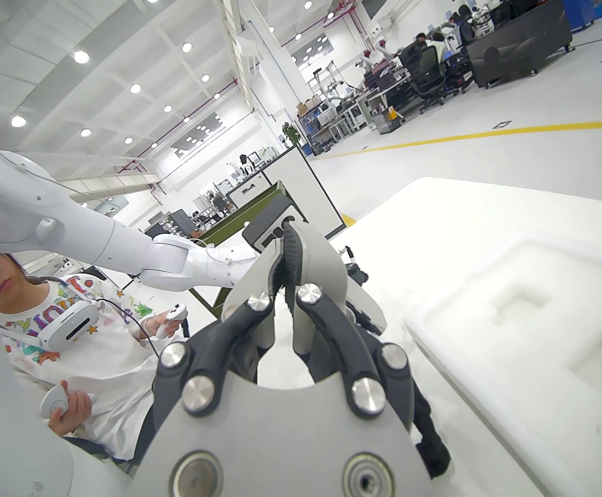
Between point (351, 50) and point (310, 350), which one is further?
point (351, 50)

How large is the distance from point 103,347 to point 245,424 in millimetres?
844

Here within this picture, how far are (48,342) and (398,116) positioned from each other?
14.929 ft

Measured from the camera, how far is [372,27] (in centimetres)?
503.6

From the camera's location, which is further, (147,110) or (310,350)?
(147,110)

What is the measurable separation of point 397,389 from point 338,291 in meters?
0.040

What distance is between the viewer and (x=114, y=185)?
547.2 centimetres

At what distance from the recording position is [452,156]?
6.269 ft

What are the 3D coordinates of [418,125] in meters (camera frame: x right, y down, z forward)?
(1.818, -1.637, 3.140)

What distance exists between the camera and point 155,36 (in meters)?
3.521

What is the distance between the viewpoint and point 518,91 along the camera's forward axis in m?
2.063

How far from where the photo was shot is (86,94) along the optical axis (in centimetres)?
364.5

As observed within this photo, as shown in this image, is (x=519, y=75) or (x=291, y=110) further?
(x=291, y=110)

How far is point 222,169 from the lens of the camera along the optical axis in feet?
19.647

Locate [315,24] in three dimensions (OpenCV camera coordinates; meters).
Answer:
(0.581, -5.337, 5.317)

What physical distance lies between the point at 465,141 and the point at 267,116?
197.48 inches

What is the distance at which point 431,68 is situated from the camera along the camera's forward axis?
3.169 metres

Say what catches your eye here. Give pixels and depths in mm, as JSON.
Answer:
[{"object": "foam tray", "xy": [471, 301], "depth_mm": 257}]
